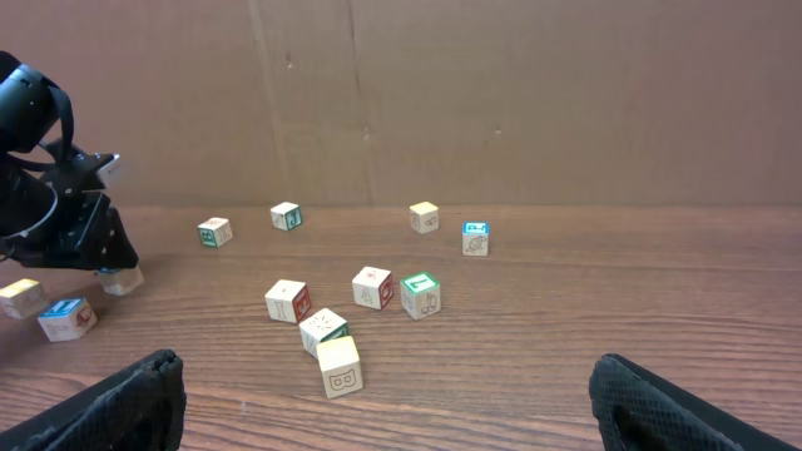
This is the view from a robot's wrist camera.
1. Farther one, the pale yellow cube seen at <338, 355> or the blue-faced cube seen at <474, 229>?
The blue-faced cube.
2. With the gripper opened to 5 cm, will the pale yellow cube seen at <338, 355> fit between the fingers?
Yes.
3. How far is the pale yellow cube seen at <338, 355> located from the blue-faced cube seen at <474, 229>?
About 23.6 cm.
